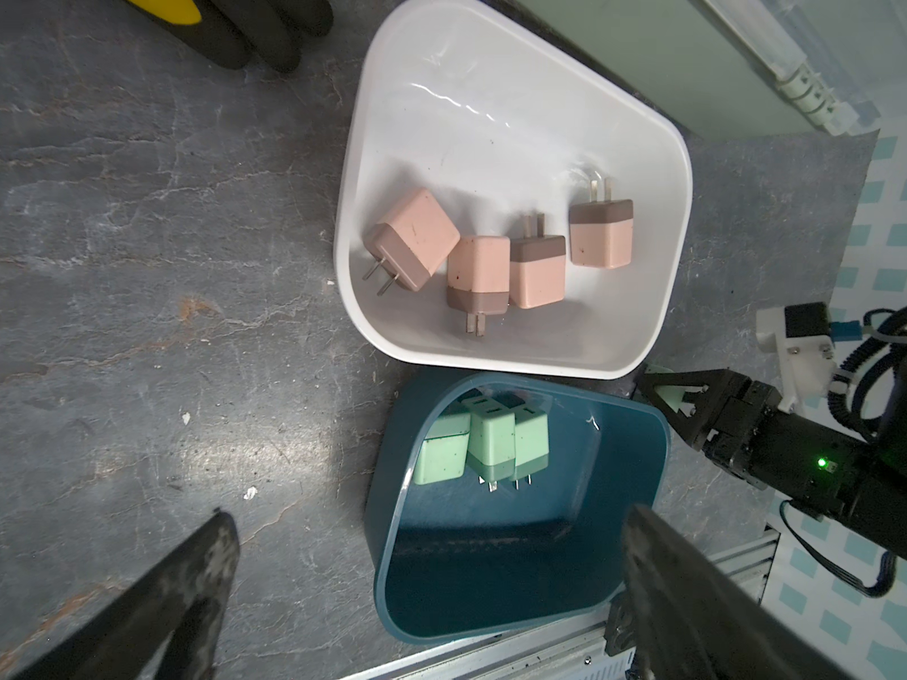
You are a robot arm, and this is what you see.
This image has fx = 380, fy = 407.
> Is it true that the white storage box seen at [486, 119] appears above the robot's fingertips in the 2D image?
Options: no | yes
yes
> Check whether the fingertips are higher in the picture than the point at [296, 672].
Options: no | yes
yes
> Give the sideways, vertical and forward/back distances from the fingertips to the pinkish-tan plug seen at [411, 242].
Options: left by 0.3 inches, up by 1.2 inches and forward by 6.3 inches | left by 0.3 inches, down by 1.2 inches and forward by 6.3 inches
left by 0.3 inches, up by 1.2 inches and forward by 6.3 inches
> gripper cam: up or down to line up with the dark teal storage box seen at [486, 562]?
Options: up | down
down
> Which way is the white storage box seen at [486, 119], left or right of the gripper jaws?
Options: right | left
right
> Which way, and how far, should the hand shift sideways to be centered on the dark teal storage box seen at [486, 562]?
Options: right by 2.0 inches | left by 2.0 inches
right by 2.0 inches
